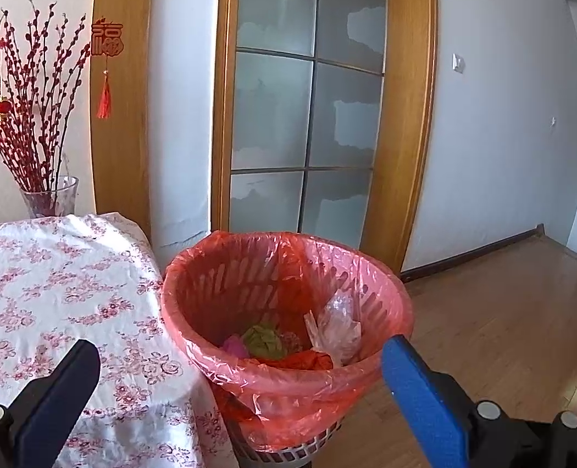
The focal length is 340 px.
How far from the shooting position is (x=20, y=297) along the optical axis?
0.958 feet

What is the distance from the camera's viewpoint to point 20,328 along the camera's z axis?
0.818 ft

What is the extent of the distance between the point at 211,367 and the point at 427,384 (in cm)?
21.0

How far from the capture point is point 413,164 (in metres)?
1.506

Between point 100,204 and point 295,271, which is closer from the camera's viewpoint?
point 295,271

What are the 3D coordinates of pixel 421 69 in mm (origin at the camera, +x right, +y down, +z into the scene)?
(634, -751, 1350)

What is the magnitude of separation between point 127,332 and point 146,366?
0.052 meters

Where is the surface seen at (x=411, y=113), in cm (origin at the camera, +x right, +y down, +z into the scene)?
(59.2, -56.4, 146.1)

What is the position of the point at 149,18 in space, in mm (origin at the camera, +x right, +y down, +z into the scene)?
(-353, -594, 731)

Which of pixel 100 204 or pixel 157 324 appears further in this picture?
pixel 100 204

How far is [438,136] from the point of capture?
1524 mm

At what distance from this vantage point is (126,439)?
0.707 feet

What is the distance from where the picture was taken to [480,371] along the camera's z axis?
1.218 meters

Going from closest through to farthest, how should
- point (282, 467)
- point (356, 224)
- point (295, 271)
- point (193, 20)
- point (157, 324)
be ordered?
point (157, 324)
point (282, 467)
point (295, 271)
point (193, 20)
point (356, 224)

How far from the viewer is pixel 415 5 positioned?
4.133 feet

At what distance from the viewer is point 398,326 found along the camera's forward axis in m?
0.336

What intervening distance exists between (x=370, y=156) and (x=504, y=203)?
1.352 metres

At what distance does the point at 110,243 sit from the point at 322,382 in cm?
35.1

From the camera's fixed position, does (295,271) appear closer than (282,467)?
No

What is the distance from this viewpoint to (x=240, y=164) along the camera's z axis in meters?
1.391

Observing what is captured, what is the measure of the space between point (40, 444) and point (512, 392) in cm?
159.9

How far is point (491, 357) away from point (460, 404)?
5.304ft

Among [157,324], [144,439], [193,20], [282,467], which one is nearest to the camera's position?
[144,439]
